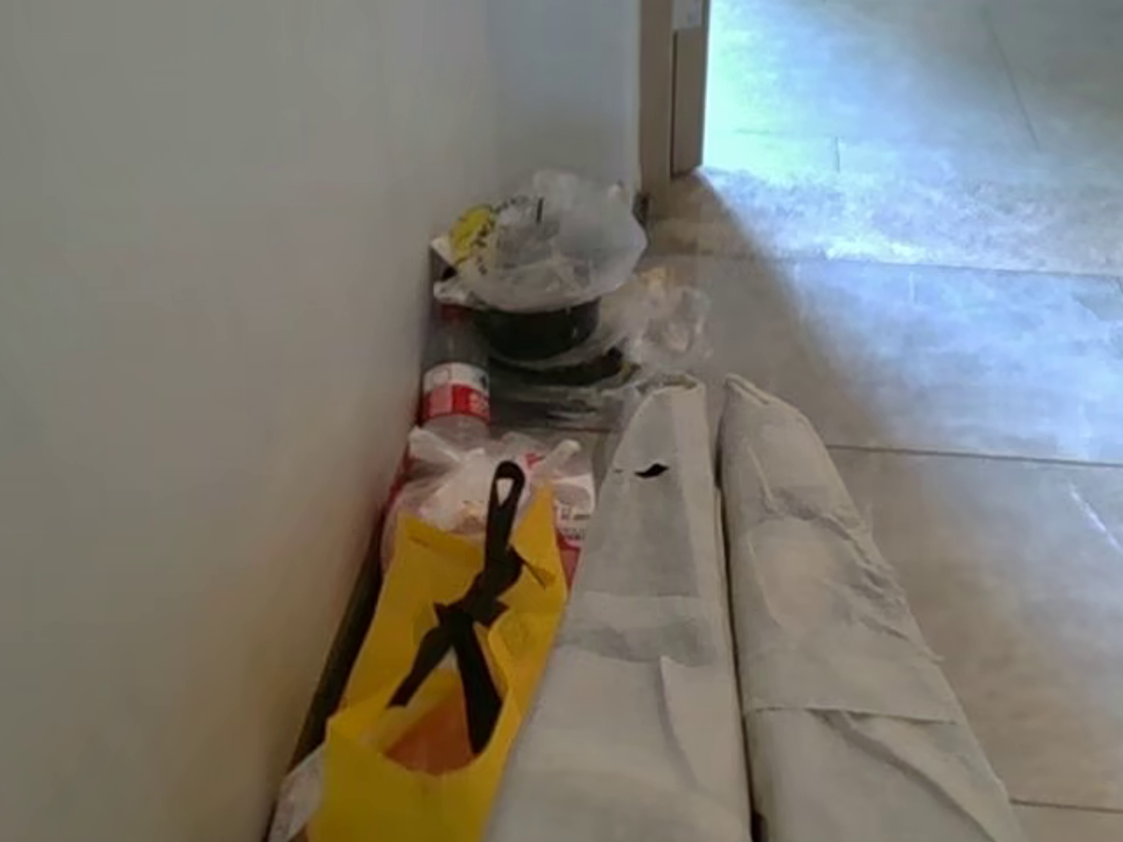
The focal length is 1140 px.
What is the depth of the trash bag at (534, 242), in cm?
115.7
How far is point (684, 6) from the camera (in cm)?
148.0
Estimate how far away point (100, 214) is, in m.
0.544
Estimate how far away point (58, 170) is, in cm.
50.9
